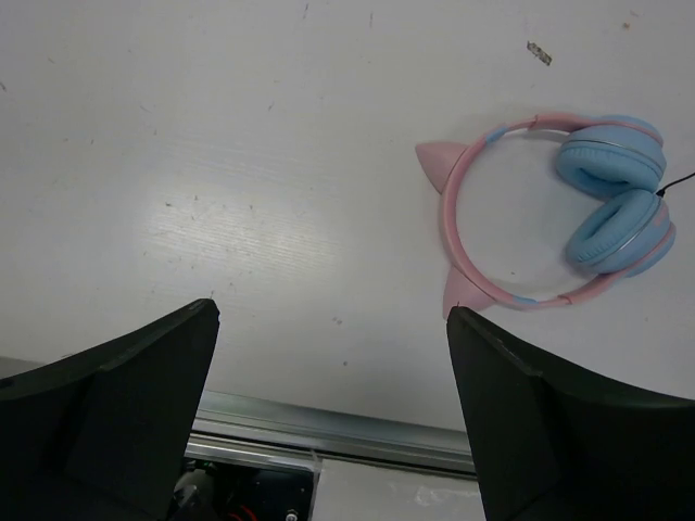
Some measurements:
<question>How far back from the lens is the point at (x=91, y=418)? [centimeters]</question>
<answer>About 8.1 centimeters.</answer>
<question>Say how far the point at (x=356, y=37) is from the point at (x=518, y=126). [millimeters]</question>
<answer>About 180 millimeters.</answer>
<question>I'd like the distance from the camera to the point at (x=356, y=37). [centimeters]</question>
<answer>About 41.5 centimeters.</answer>
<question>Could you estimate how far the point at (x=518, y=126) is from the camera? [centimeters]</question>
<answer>About 40.9 centimeters.</answer>
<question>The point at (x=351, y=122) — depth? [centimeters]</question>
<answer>About 41.0 centimeters.</answer>
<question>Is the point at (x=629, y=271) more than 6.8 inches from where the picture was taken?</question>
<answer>Yes.</answer>
